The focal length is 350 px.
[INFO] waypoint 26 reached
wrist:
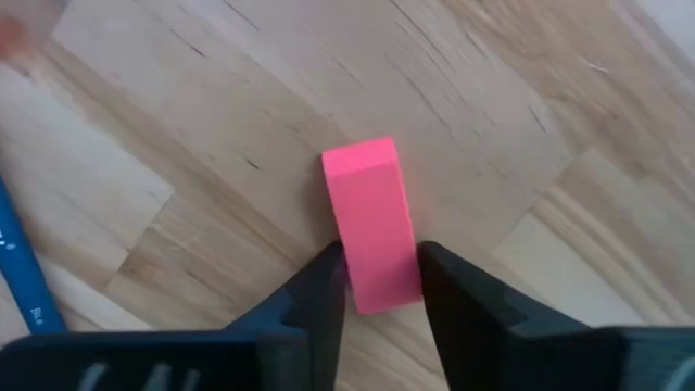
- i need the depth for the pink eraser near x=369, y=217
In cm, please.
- 9.1 cm
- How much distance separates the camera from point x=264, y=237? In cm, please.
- 9.9 cm
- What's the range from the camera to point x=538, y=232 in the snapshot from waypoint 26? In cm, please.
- 10.5 cm
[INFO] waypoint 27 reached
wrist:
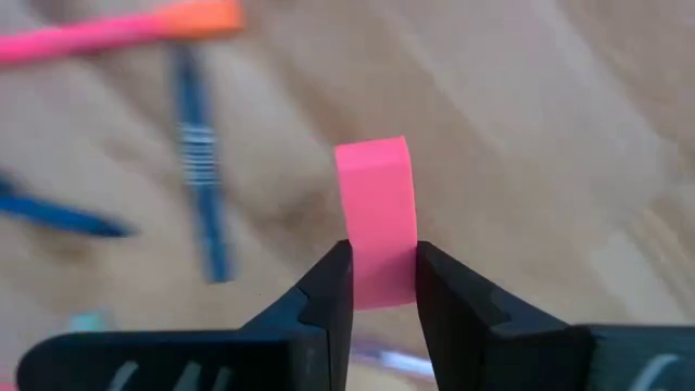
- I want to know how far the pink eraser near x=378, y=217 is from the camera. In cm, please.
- 9.7 cm
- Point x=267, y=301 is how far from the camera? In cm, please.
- 15.0 cm
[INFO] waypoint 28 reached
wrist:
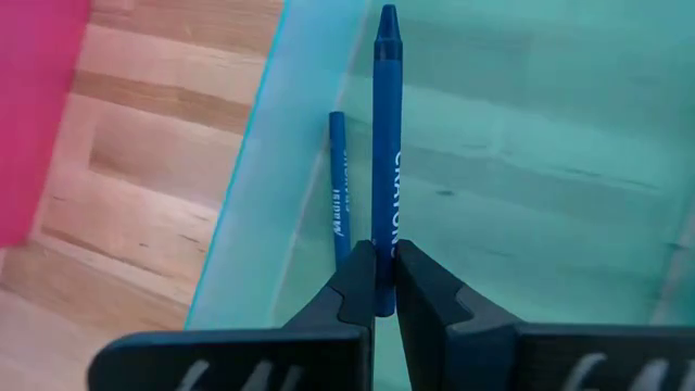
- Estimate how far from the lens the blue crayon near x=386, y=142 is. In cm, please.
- 9.3 cm
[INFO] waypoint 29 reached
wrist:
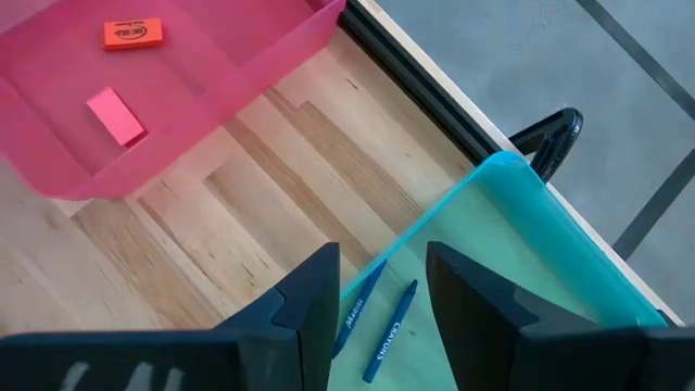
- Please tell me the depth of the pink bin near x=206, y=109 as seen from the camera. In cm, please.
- 25.5 cm
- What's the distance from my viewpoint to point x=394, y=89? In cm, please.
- 32.5 cm
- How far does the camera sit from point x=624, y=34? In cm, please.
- 149.5 cm
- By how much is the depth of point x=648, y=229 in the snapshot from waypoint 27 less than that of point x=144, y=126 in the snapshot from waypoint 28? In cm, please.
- 7.6 cm
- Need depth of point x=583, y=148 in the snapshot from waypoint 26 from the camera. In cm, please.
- 9.9 cm
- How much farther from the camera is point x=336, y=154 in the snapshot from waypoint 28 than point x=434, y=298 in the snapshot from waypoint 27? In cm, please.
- 9.2 cm
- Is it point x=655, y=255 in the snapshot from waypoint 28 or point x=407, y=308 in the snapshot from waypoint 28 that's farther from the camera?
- Point x=655, y=255 in the snapshot from waypoint 28
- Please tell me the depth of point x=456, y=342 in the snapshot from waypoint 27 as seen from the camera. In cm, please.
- 7.2 cm
